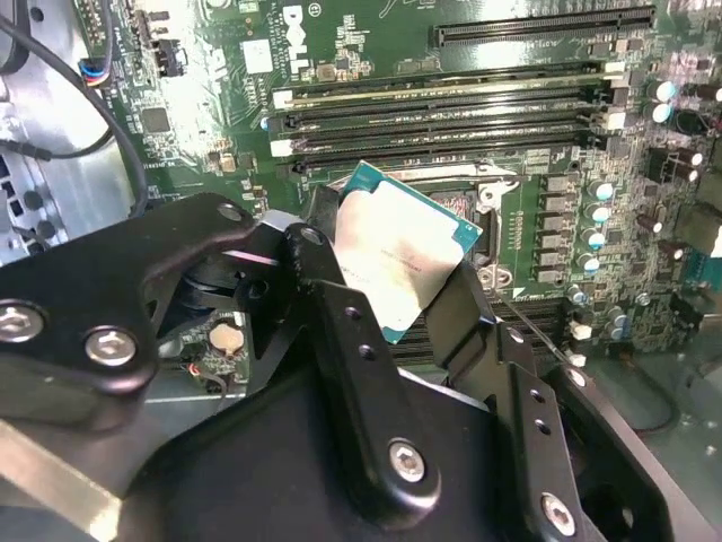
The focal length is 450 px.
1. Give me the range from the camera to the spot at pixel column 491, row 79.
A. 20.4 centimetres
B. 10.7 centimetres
A.
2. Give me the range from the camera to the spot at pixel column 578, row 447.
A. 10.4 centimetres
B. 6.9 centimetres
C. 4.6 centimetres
A.
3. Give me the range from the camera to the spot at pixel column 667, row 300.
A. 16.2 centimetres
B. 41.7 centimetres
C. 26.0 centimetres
C.
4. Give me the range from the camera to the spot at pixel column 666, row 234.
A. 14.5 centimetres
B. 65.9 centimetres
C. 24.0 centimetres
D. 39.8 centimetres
C.
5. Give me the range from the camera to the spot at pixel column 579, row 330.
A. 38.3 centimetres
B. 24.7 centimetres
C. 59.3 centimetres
B.
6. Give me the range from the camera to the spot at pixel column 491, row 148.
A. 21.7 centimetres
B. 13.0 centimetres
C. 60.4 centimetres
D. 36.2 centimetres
A.
